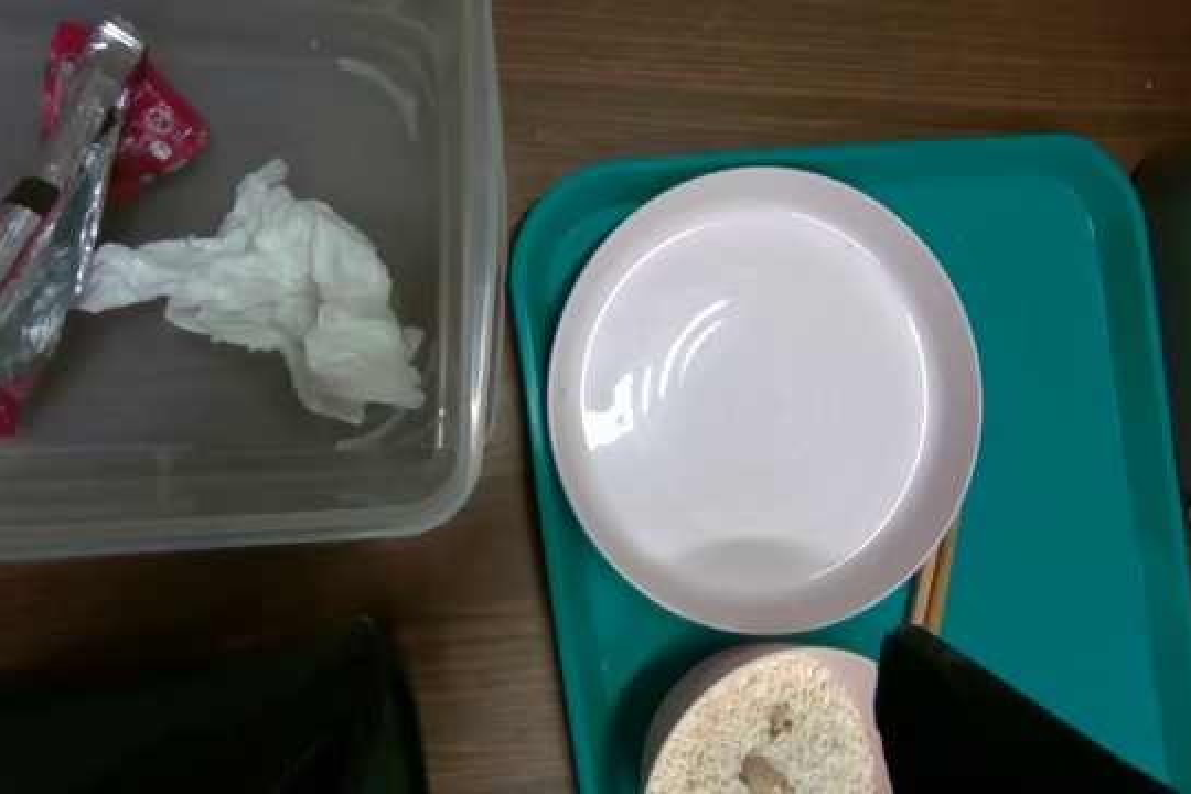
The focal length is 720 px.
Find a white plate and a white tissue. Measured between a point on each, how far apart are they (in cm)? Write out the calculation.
White plate: pixel (768, 376), depth: about 30.3 cm
White tissue: pixel (276, 285), depth: about 22.6 cm
Gap across the image: about 17.2 cm
Depth gap = 30.3 - 22.6 = 7.7 cm
Distance = sqrt(gap across the image^2 + depth gap^2) = sqrt(17.2^2 + 7.7^2) = 18.8 cm
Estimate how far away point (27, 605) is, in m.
0.243
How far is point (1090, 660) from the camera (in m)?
0.344
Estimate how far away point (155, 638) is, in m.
0.252
